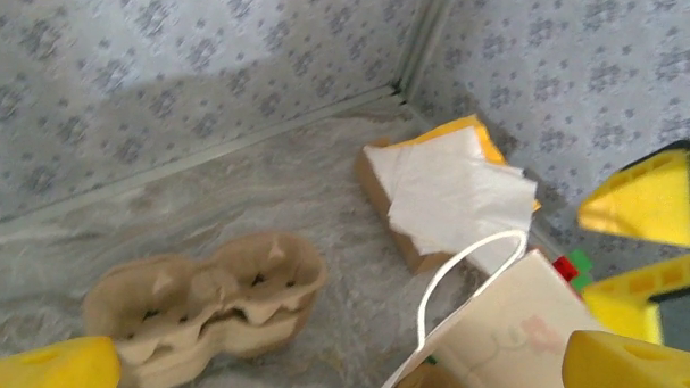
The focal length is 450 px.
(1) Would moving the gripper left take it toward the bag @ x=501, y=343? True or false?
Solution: False.
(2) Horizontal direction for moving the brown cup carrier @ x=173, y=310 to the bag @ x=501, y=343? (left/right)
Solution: right
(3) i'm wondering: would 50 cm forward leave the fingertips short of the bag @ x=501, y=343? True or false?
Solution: False.
